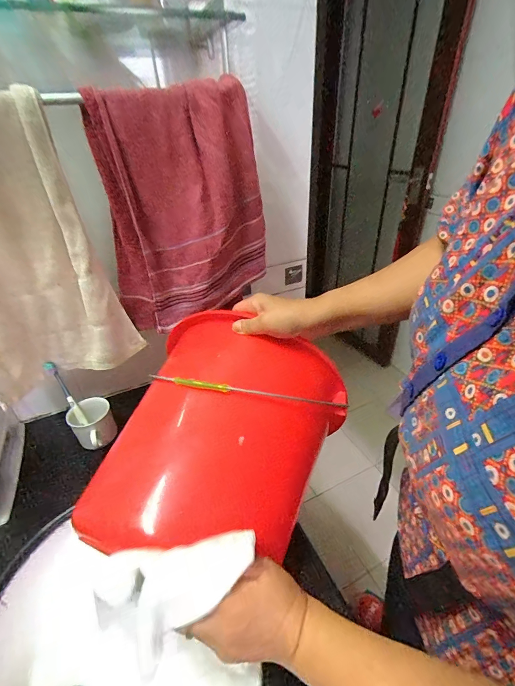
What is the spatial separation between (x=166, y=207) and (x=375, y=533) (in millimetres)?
1293

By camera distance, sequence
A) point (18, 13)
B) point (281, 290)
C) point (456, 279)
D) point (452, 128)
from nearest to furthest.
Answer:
point (456, 279), point (18, 13), point (281, 290), point (452, 128)

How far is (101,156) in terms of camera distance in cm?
46.2

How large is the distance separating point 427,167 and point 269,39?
961mm

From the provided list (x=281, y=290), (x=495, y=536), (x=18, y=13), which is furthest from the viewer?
(x=281, y=290)

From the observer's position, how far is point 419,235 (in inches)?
55.60

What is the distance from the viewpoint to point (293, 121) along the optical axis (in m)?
0.770

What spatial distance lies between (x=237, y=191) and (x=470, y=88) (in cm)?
123.2

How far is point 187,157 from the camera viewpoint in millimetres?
497

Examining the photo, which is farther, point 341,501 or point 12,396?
point 341,501

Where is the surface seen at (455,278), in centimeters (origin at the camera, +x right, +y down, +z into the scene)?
(15.5, -5.1, 25.2)

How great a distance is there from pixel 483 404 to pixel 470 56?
4.772 ft

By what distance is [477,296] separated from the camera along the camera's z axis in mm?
230

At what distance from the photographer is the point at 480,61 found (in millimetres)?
1113

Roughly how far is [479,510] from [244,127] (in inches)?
21.21

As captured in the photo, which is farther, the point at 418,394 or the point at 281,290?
the point at 281,290

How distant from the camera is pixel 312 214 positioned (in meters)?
0.793

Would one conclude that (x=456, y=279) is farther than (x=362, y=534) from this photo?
No

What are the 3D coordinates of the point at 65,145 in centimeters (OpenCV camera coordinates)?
(-33.1, -34.1, 55.8)

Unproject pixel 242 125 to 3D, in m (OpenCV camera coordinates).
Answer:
(-0.022, -0.326, 0.484)

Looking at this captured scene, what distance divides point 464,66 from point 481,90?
14.4 cm

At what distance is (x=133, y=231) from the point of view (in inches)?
21.27

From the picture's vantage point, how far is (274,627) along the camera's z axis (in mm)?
276
